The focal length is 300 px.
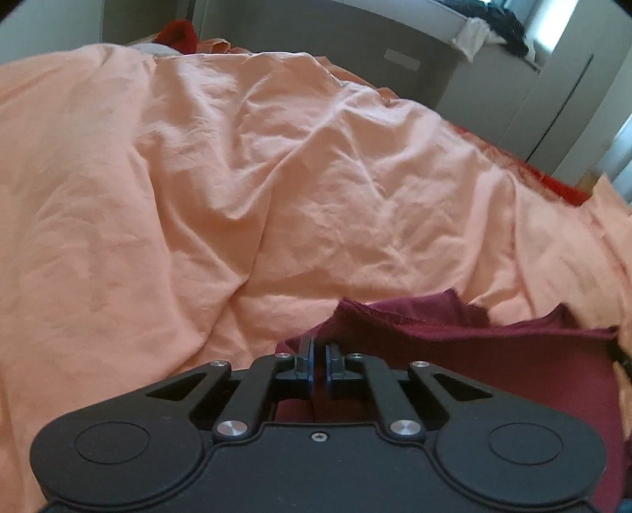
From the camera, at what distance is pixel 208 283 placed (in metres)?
0.216

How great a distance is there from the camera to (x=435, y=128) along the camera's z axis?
17.98 inches

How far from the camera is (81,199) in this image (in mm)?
174

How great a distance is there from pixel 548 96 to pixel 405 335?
195.9cm

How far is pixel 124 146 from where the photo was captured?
258mm

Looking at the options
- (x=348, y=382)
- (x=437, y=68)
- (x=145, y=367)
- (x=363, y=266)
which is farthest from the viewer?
(x=437, y=68)

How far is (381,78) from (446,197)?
1895 mm

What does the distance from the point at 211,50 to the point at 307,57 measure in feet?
1.983

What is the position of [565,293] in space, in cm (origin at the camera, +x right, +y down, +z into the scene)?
(33.3, 2.6, 30.5)

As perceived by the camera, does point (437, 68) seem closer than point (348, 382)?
No

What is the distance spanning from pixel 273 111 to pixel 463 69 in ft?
4.674

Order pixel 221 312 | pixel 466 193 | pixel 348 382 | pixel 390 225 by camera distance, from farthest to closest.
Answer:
1. pixel 466 193
2. pixel 390 225
3. pixel 221 312
4. pixel 348 382

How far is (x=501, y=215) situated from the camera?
15.06 inches

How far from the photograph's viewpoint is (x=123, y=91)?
320mm

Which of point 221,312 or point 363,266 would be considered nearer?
point 221,312

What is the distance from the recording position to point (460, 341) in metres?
0.165

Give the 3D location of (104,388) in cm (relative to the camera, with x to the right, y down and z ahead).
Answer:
(-11.0, 5.7, 11.2)

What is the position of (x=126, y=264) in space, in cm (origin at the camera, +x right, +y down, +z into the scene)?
(-13.7, -0.7, 17.7)

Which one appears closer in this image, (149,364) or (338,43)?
(149,364)

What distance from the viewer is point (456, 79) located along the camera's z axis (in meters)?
1.210

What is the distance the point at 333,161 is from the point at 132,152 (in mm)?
232

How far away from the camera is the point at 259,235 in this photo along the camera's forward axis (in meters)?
0.251

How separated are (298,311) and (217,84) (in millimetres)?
388
